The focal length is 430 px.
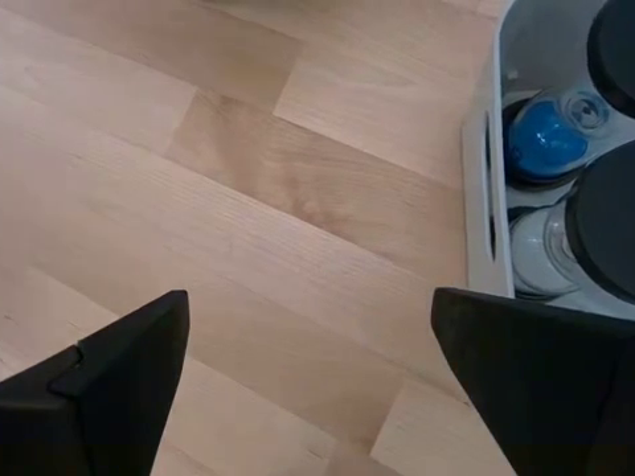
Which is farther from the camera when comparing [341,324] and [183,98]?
[183,98]

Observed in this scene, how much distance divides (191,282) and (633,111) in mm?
200

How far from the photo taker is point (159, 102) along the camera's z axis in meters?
0.25

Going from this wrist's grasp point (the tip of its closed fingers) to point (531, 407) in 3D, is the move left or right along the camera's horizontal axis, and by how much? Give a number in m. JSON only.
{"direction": "right", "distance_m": 0.036}

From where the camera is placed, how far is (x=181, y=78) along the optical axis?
9.82 inches

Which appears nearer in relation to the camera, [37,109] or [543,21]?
[543,21]

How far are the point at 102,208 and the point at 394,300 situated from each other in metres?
0.17

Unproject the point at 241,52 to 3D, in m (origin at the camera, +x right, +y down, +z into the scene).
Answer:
(-0.045, -0.109, 0.248)

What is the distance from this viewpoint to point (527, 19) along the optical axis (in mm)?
157

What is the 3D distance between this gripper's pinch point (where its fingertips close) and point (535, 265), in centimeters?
8.1

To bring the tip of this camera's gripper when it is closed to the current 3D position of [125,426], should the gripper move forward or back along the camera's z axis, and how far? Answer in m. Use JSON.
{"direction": "back", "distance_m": 0.041}

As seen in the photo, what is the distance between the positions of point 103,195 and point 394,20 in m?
0.20

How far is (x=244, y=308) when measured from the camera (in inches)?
9.07

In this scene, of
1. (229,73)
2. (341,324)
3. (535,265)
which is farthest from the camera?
(229,73)

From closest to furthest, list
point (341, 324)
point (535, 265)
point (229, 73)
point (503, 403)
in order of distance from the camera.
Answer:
point (503, 403)
point (535, 265)
point (341, 324)
point (229, 73)

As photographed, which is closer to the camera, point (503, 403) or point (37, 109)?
point (503, 403)

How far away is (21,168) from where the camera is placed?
0.829 ft

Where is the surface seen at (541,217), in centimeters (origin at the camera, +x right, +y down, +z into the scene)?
(7.5, -0.7, 15.2)

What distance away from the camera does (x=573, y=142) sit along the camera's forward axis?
7.04 inches

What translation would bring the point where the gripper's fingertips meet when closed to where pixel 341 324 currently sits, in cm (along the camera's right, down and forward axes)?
(1.2, 2.6, 11.5)

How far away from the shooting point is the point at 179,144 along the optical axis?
9.64 inches

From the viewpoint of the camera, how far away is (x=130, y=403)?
71 mm

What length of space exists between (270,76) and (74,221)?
0.14m

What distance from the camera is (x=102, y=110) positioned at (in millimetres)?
252

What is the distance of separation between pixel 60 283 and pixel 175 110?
0.12 m

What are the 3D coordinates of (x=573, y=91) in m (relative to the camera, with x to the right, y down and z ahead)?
(0.094, -0.054, 0.167)

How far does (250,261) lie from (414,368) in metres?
0.10
